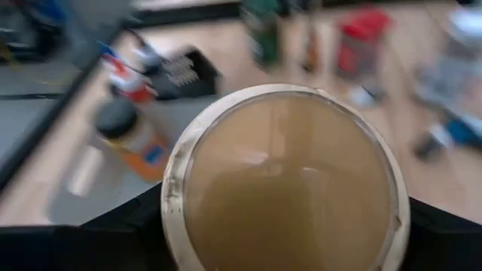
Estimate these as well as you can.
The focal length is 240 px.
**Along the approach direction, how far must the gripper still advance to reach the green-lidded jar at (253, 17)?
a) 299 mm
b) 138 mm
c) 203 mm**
a

